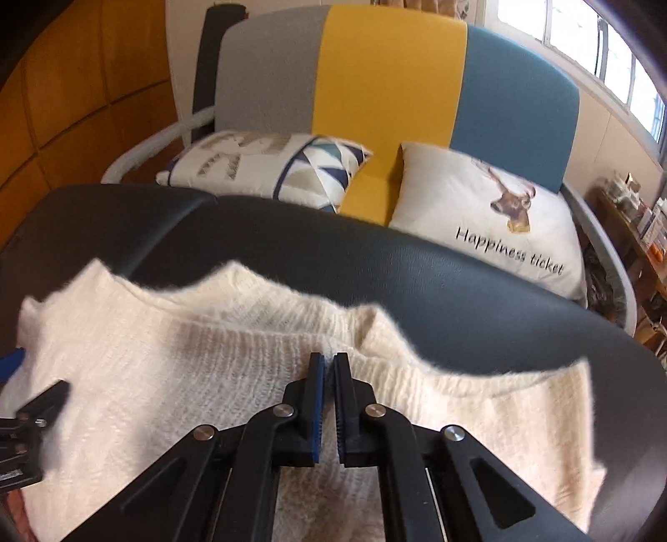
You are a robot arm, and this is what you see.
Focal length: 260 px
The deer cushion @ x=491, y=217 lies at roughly forty-one centimetres from the camera.
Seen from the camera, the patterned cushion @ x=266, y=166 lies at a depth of forty-seven centimetres.
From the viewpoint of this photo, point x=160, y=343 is thirteen centimetres away.
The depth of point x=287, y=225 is twenty-three centimetres.
